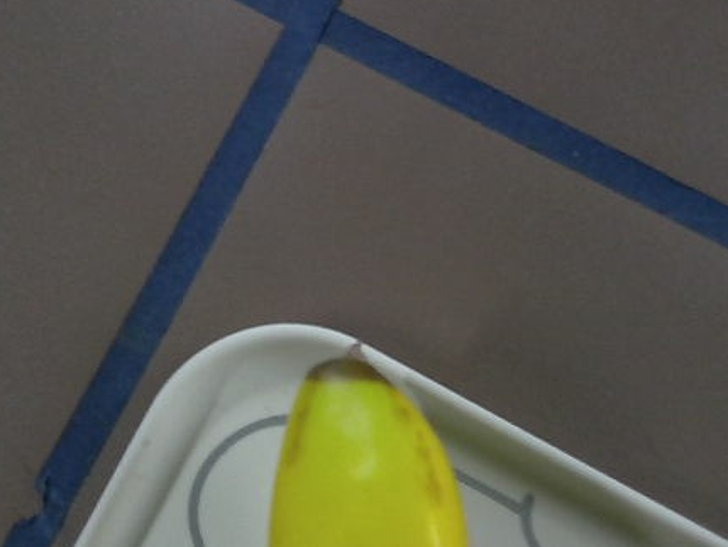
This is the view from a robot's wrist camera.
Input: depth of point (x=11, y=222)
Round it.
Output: 18 cm
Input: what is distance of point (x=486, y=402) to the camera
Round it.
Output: 18 cm
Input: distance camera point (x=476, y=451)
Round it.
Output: 18 cm
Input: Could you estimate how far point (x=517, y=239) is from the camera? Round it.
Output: 19 cm
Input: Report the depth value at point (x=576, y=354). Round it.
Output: 19 cm
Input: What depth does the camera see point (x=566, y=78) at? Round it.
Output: 20 cm
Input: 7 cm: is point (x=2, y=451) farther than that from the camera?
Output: yep
